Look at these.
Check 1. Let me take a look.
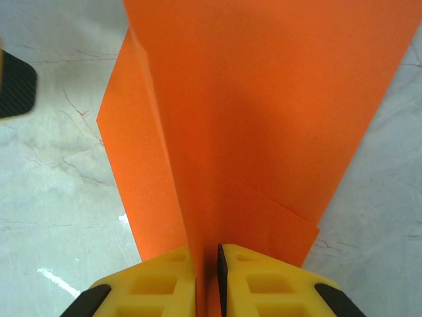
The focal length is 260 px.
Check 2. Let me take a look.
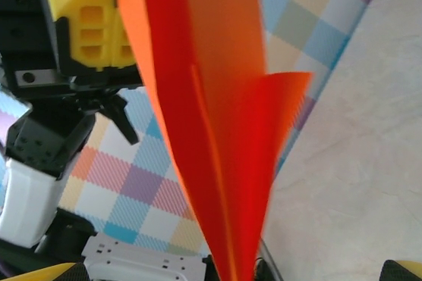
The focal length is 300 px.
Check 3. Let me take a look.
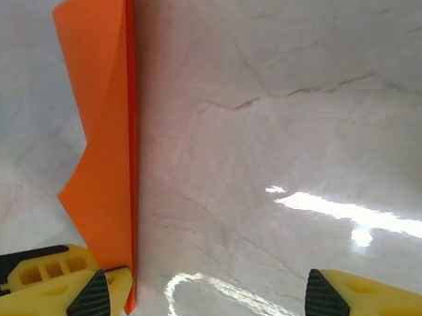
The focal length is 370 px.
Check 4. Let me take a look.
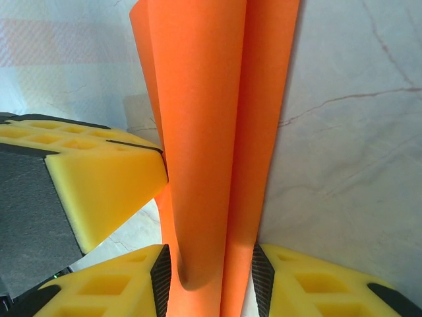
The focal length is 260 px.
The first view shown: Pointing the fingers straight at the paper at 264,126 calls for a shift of 17 mm right and 44 mm up.
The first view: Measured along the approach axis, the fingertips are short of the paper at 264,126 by 14 mm.
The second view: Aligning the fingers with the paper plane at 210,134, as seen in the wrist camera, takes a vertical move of 42 mm up.
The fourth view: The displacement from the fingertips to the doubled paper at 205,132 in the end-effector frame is 2 mm left, 49 mm up and 4 mm back.
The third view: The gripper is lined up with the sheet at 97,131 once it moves 50 mm left and 4 mm up.
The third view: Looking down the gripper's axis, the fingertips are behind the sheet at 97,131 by 90 mm.
